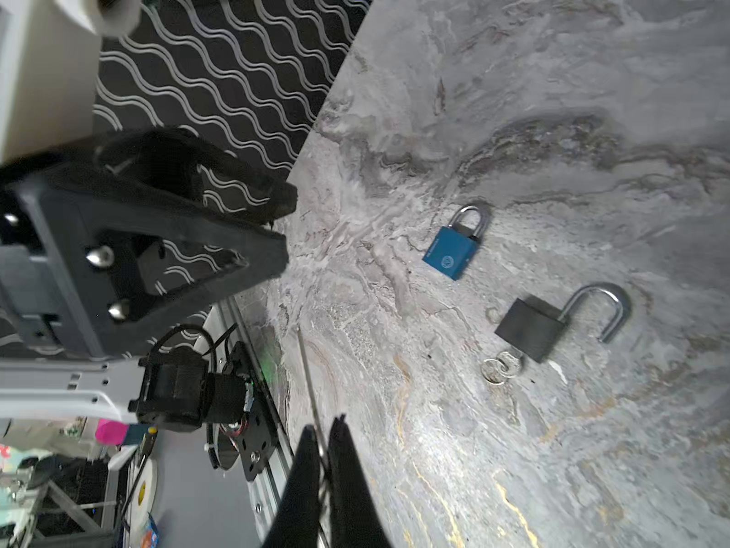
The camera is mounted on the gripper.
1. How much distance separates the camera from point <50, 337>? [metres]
Around 0.102 metres.
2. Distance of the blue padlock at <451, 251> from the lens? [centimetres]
Around 27.0 centimetres.
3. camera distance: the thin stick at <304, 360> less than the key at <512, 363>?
Nope.
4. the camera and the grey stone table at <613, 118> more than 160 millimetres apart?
Yep.
